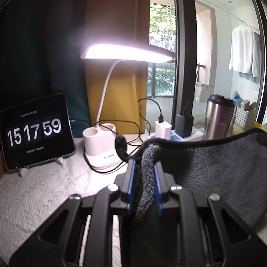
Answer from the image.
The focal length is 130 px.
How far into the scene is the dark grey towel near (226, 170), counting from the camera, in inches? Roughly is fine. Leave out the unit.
5
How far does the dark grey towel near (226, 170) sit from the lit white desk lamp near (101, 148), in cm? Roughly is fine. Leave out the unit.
28
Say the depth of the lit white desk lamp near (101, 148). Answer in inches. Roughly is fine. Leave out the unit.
13
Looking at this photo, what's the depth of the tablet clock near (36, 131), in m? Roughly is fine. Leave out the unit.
0.27
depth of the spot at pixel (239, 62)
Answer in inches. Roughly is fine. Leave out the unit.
41
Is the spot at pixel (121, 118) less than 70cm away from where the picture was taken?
Yes.
